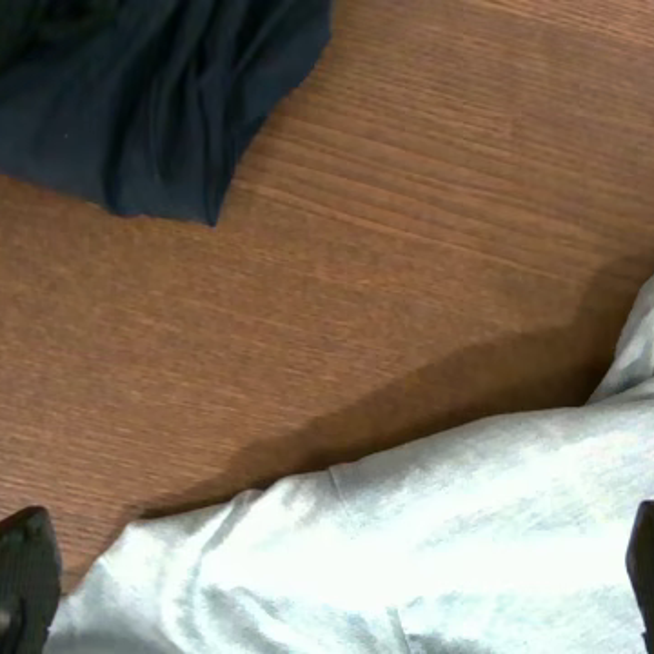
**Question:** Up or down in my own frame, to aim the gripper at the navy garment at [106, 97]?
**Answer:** up

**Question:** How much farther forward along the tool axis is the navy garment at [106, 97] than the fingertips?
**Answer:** 13.8 cm

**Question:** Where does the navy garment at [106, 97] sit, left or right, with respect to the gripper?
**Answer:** left

